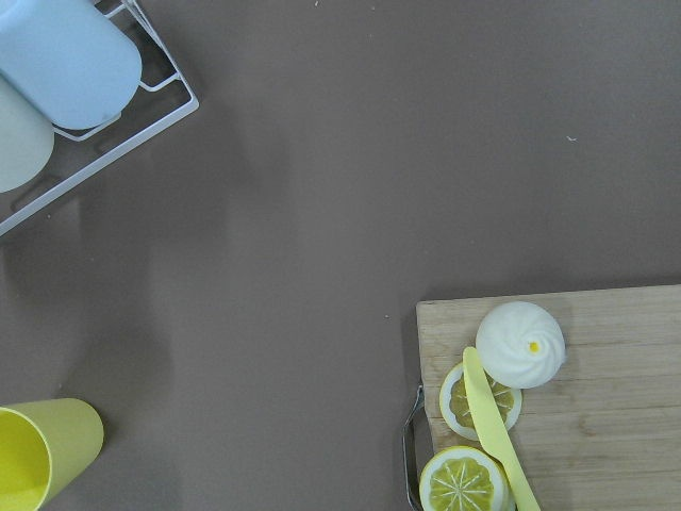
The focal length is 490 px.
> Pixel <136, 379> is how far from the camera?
390 mm
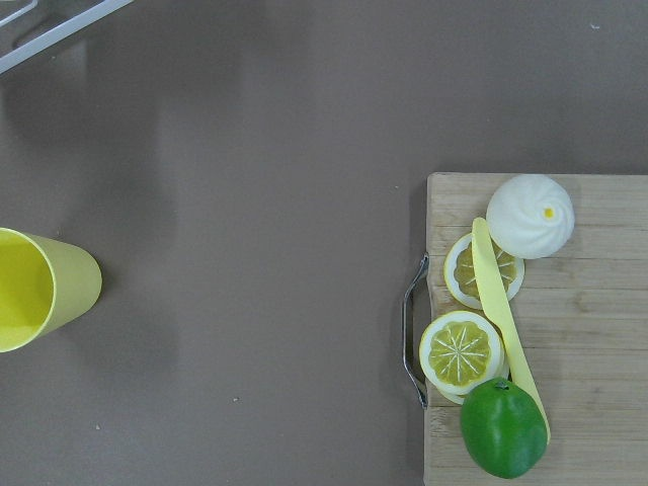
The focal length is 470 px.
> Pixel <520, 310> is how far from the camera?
347 mm
